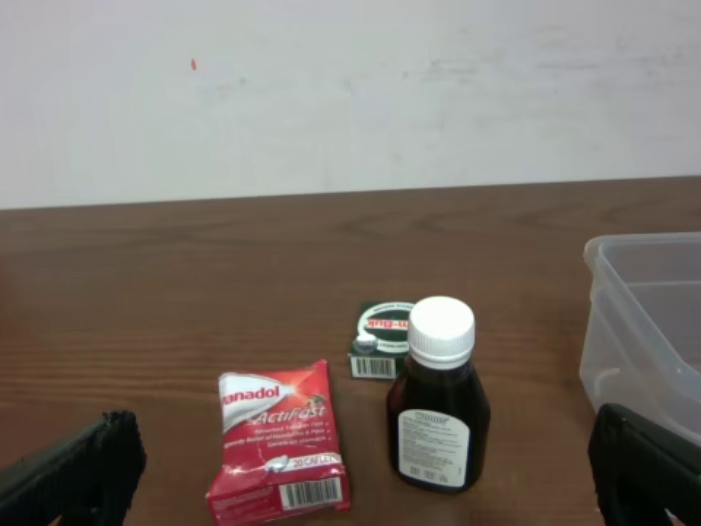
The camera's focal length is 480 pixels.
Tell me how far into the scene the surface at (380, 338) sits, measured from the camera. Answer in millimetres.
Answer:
About 330 millimeters
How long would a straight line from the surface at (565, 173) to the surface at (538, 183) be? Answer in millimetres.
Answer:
About 35 millimeters
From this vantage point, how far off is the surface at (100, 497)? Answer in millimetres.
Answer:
About 83 millimeters
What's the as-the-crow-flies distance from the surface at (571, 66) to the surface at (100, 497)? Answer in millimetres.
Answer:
About 598 millimeters
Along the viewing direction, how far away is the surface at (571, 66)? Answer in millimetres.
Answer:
About 531 millimeters
